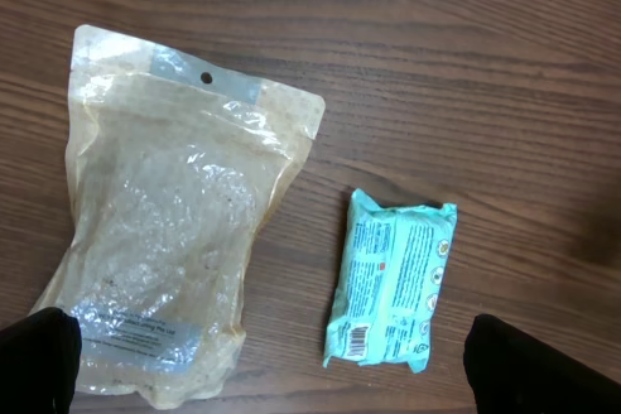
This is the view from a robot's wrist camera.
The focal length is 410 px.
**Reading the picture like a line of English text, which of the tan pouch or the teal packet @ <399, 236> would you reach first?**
the tan pouch

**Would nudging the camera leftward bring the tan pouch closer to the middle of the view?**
yes

